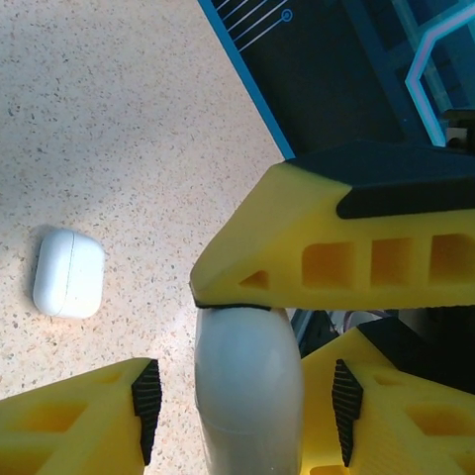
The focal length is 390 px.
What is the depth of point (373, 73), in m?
0.58
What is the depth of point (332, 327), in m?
0.53
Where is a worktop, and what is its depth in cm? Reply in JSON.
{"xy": [44, 119], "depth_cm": 29.7}
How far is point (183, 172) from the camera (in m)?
0.41
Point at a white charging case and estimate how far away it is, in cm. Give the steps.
Position in the image: (69, 274)
Endpoints: (65, 316), (73, 232)
Size in pixels = √((73 − 65)² + (316 − 232)²) = 84 px
Real size ≈ 5.6 cm
Depth = focal length × real size / size in pixels = 390 × 5.6 / 84 = 26.0 cm
